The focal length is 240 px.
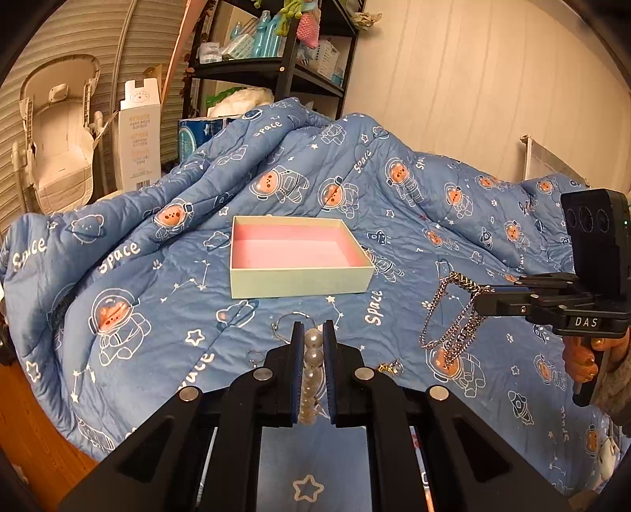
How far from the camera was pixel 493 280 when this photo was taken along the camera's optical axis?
0.441 metres

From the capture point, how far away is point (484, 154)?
1073 millimetres

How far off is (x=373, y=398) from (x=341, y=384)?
1.3cm

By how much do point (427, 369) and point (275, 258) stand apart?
283mm

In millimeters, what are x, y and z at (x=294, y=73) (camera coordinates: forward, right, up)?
(633, -72, 657)

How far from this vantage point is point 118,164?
421 millimetres

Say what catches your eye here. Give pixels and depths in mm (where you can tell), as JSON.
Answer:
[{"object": "pearl strand", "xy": [312, 363]}, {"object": "white carton", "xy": [139, 138], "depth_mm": 413}, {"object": "thin wire bangle", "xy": [288, 321]}, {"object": "blue space-bear quilt", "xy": [158, 276], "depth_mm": 290}, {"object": "baby chair", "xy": [60, 138]}]

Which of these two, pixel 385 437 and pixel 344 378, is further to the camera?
pixel 344 378

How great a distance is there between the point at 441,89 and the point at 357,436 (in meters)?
1.582

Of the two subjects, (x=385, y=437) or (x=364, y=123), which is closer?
(x=385, y=437)

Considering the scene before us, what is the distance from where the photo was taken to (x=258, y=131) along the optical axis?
1.538ft

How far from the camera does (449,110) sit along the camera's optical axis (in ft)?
3.378

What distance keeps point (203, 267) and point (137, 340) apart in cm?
15.3

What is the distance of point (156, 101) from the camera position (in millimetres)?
394

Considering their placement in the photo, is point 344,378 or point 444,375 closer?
point 344,378

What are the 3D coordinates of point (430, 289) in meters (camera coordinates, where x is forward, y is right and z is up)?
(0.403, 0.210, -0.044)

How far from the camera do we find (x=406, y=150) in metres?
0.583

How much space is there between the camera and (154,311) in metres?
0.241
